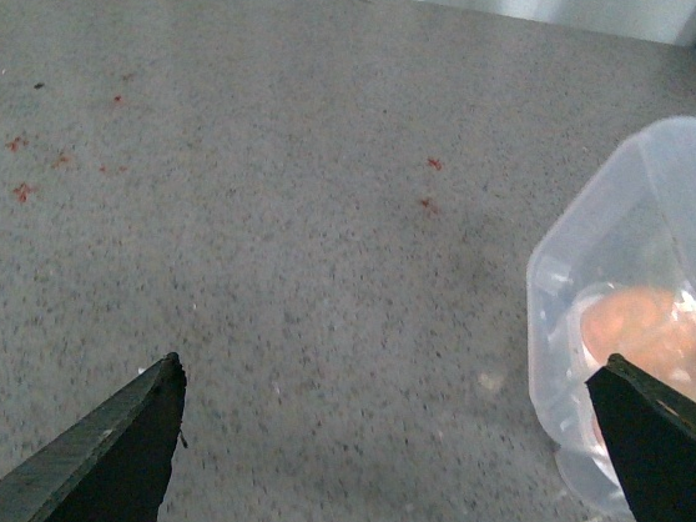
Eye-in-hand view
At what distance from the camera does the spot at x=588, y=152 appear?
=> 38.8cm
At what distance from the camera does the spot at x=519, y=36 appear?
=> 53.0cm
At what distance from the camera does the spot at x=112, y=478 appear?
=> 7.3cm
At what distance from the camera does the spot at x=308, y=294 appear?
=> 27.5cm
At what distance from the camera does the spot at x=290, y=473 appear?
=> 20.9cm
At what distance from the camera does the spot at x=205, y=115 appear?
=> 38.6cm
